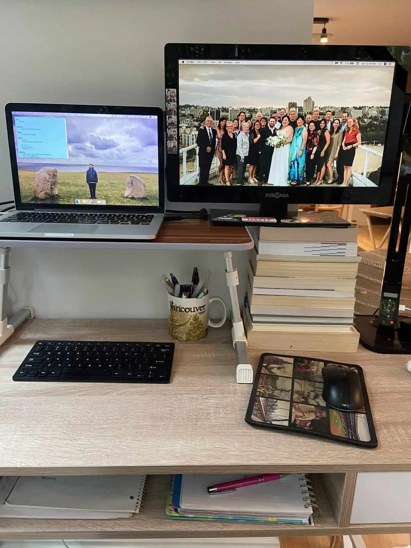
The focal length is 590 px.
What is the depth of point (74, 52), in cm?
123.4
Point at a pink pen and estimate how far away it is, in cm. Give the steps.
Pixel: (242, 483)
Endpoints: (207, 490), (286, 474)
Span in pixels = sqrt((286 - 207)^2 + (490 - 474)^2) = 81 px
True span ≈ 13.9 cm
Distance = focal length * true span / span in pixels = 590 * 13.9 / 81 = 101.2 cm
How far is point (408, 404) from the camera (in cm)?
106.3
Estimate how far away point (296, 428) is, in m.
0.99
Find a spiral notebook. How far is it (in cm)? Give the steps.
Pixel: (244, 500)
Endpoints: (170, 498), (316, 501)
Span in pixels = sqrt((316 - 170)^2 + (501 - 498)^2) = 146 px
True span ≈ 24.7 cm
Distance = focal length * true span / span in pixels = 590 * 24.7 / 146 = 99.8 cm
